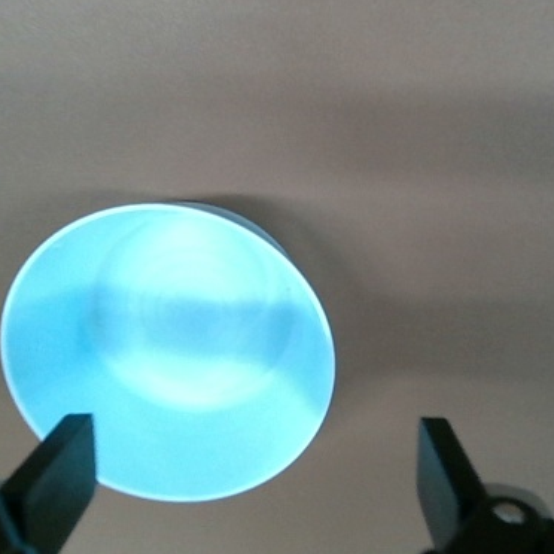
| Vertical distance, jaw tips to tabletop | 85 millimetres |
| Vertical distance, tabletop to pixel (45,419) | 41 millimetres |
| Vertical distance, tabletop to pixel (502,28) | 0 millimetres |
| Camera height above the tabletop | 225 millimetres |
